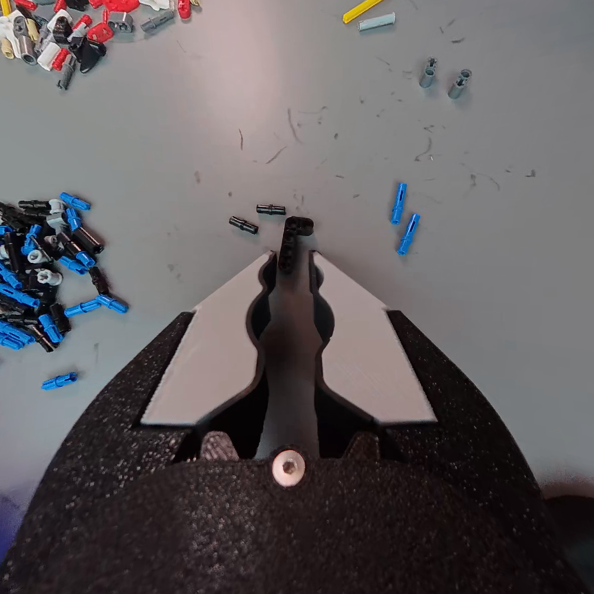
The yellow axle at x=366, y=4 and the black L-shaped beam at x=295, y=237: which is further from the camera? yellow axle
The spot at pixel x=440, y=401: more than 100 millimetres from the lens or not? Yes or no? no
Need depth of the spot at pixel x=257, y=249 from the camera. Measure in millimetres. Just the number. 158
Say whether the spot at pixel x=118, y=363 sits closer to the lens than the spot at pixel x=168, y=393 does. Yes or no? no
The spot at pixel x=96, y=115 — depth, in millimetres? Just the number. 177
Quick one: depth of the spot at pixel x=154, y=33, in millimetres? Just the number. 188
How much distance separates the camera from the spot at pixel x=593, y=514, in millimetres? Just the number. 121
